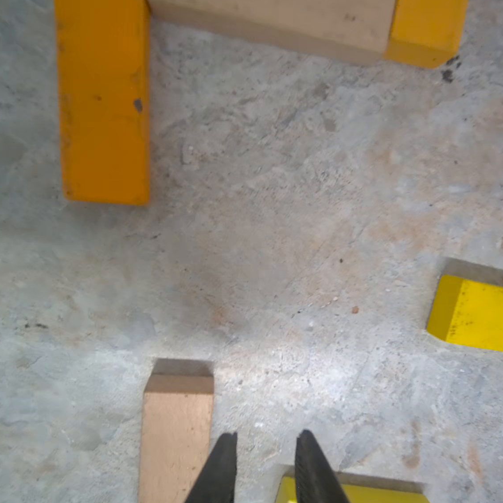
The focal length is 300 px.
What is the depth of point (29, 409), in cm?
13.2
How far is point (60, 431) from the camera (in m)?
0.136
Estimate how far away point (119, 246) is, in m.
0.125
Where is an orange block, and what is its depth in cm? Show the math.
Position in the image: (103, 24)
Edges: (59, 99), (148, 99)
Size in the image = 148 - 59 = 89 px
Physical size ≈ 2.9 cm
Depth = focal length · physical size / size in the image = 300 · 2.9 / 89 = 9.8 cm
